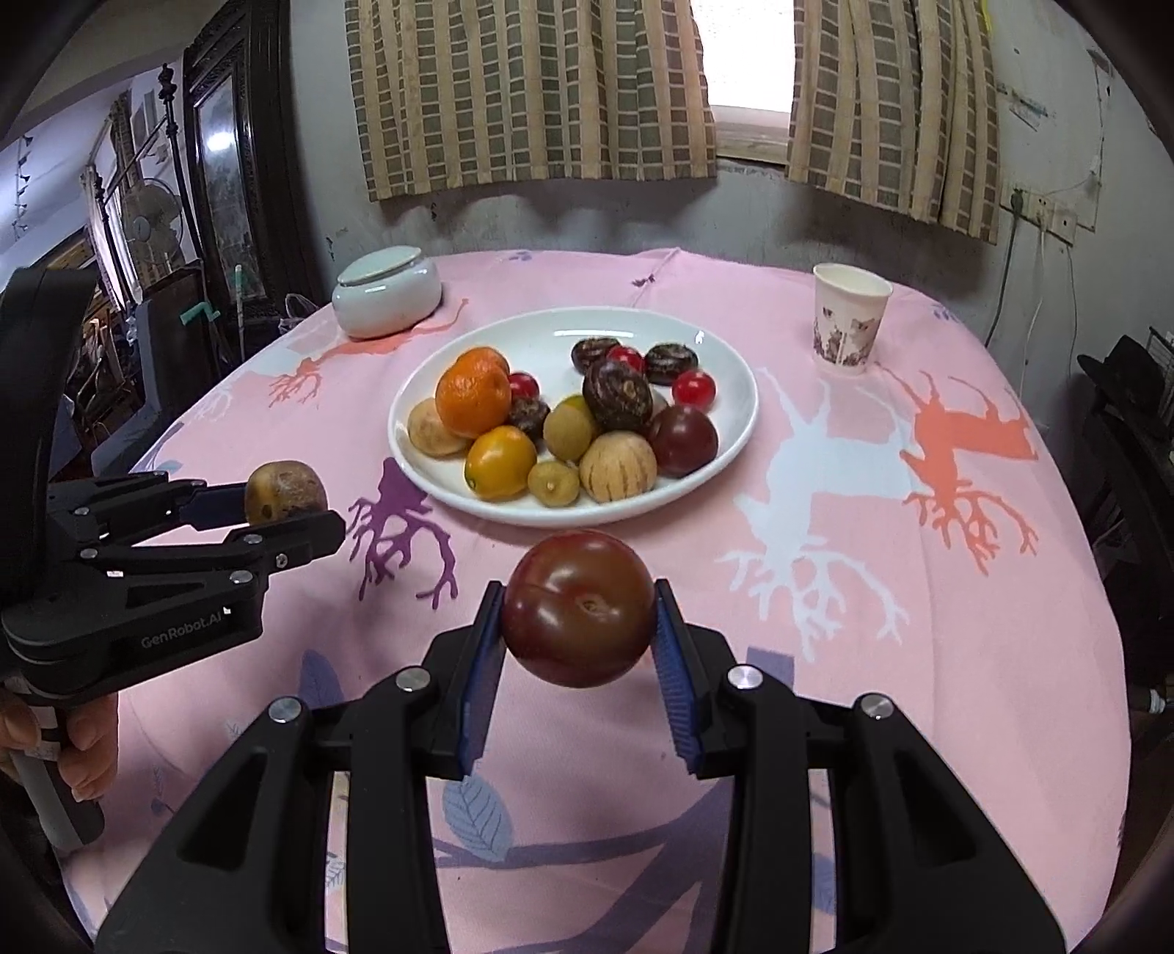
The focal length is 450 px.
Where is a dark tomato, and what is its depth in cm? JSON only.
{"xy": [580, 597], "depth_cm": 9.9}
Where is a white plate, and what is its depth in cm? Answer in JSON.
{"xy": [536, 343], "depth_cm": 38.8}
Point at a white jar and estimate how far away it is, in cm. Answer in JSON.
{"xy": [389, 289], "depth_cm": 44.2}
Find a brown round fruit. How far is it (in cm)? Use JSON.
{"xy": [283, 488], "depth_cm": 15.1}
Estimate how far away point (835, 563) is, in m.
0.21
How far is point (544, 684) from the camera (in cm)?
18.7
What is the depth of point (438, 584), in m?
0.23
